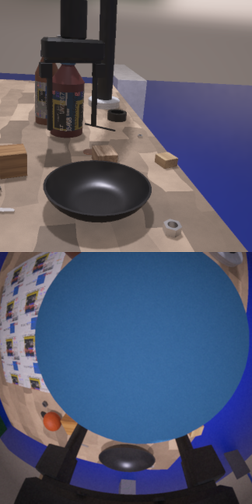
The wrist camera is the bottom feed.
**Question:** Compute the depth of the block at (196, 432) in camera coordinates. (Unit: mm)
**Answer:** It's 202 mm away.

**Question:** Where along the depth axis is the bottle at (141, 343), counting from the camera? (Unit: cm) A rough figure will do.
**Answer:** That's 1 cm.

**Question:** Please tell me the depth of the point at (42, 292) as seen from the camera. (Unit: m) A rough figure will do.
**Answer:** It's roughly 0.13 m from the lens.

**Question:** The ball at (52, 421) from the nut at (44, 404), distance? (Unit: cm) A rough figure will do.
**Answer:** It's about 5 cm.

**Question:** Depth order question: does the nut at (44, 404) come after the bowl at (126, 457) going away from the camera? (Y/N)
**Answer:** N

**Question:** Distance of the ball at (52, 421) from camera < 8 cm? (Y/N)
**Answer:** N

